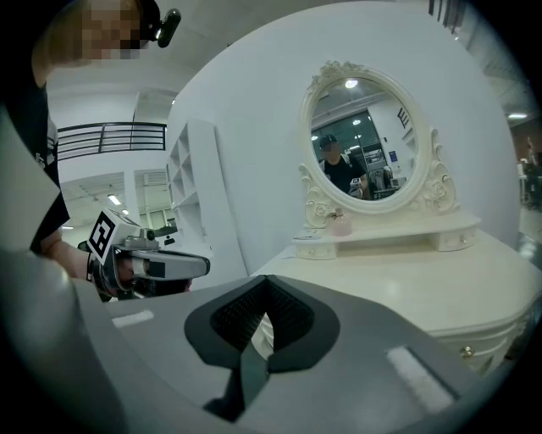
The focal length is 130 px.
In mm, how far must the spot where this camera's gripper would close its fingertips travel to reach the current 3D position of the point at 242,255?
1041

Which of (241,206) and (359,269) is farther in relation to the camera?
(241,206)

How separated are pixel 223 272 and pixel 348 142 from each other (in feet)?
3.75

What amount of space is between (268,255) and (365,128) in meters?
0.92

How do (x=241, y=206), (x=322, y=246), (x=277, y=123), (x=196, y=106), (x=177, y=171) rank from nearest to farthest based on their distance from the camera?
(x=322, y=246) < (x=277, y=123) < (x=241, y=206) < (x=177, y=171) < (x=196, y=106)

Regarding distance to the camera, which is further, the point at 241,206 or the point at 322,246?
the point at 241,206

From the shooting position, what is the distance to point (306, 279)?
39.5cm

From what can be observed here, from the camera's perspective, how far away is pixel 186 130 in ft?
2.95

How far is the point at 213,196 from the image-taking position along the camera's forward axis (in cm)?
94.8

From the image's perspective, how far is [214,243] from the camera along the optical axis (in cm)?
90.7

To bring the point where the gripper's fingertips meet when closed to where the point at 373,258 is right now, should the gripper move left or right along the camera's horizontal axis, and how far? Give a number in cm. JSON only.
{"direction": "right", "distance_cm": 38.0}

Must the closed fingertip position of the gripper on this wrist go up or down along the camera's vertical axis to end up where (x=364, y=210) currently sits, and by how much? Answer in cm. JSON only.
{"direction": "up", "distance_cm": 6.8}

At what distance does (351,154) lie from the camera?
1.557 ft

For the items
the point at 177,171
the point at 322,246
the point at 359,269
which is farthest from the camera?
the point at 177,171

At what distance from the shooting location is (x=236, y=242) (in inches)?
41.10

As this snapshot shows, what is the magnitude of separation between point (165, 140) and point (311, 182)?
11.920 ft

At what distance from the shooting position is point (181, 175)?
1023 millimetres

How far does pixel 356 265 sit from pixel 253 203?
69.5 centimetres

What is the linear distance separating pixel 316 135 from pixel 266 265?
66.0 centimetres

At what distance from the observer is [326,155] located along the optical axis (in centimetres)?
53.6

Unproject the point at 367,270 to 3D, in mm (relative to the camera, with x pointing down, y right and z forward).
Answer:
(179, 310, 330)

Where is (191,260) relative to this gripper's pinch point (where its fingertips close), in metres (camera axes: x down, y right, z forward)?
(0.006, -0.092, 0.037)

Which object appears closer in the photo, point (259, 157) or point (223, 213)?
point (259, 157)

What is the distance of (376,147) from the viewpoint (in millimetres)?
405

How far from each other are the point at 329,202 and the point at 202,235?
1.41 m

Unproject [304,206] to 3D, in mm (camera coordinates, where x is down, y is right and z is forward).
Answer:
(-40, 175, 629)

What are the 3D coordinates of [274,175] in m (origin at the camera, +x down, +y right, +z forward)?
(-0.226, 0.030, 0.714)
